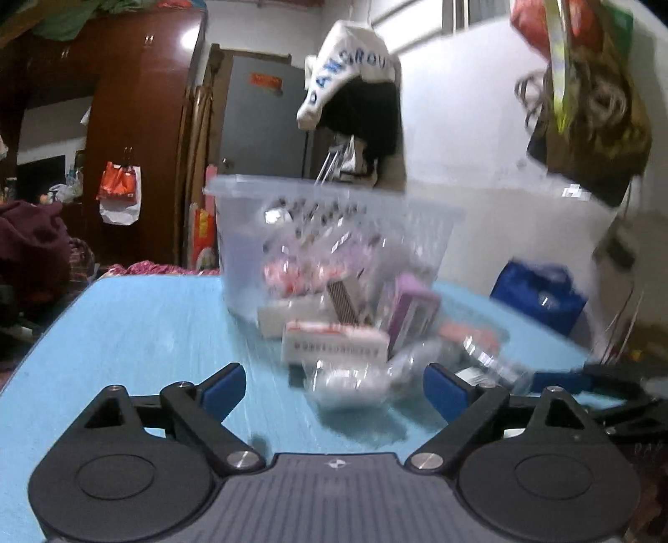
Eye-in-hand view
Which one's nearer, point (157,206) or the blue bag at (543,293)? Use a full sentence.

Between the blue bag at (543,293) and point (157,206), the nearer to the camera turns out to be the blue bag at (543,293).

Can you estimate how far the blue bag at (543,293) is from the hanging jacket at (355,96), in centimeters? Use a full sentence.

The blue bag at (543,293) lies at a distance from the hanging jacket at (355,96) of about 107.6 cm.

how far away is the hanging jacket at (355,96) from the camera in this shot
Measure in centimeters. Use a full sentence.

Along the camera's viewing axis, the hanging jacket at (355,96) is 114.4 cm out.

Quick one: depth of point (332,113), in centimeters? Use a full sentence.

Measured from the camera, point (332,113) is 114.0 cm away.

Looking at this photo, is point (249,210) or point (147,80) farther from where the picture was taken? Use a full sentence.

Measured from the camera, the farther of point (249,210) and point (147,80) is point (147,80).

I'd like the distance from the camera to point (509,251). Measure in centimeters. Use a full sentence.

The z-distance from the camera to point (509,251) is 82.0 cm.

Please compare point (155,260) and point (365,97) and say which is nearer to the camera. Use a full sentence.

Between point (155,260) and point (365,97), the lens is nearest to point (365,97).

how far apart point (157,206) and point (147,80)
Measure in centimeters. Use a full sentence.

Between point (157,206) and point (147,80), the distance is 101.3 cm.

